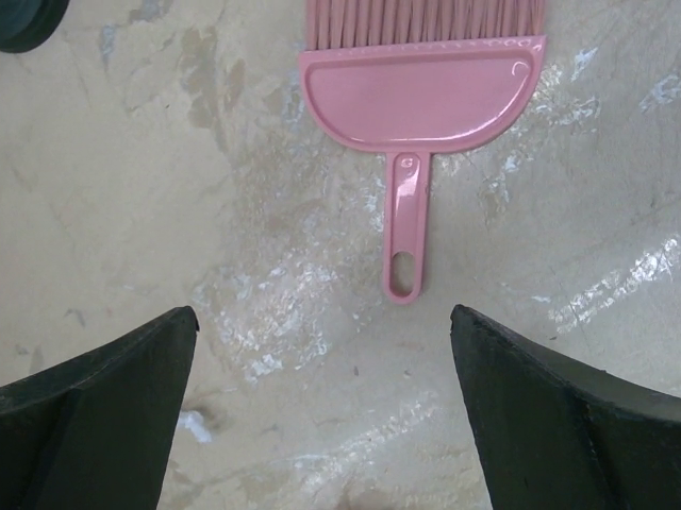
Estimate the camera's range to the spot at pixel [315, 425]. Tell me briefly. Answer: 28.4 cm from the camera.
What's the range from the camera to the spot at pixel [616, 261]? Tell me briefly. Answer: It's about 22.4 cm away.
What's the distance between the spot at pixel [210, 364] and the spot at pixel [616, 261]? Tell me briefly. Answer: I get 24.1 cm.
Say which is nearer to the lens: the spot at pixel [581, 265] or the spot at pixel [210, 364]. Tell me briefly. Answer: Going with the spot at pixel [581, 265].
Quick one: depth of the spot at pixel [32, 429]? Tell me briefly. Answer: 6.5 cm from the camera.
camera to the spot at pixel [417, 415] distance pls
Tell me briefly. Answer: Around 26.4 cm.
From this vantage point, how far off is the spot at pixel [361, 138]? Tell me briefly. Answer: 24.9 cm, roughly.
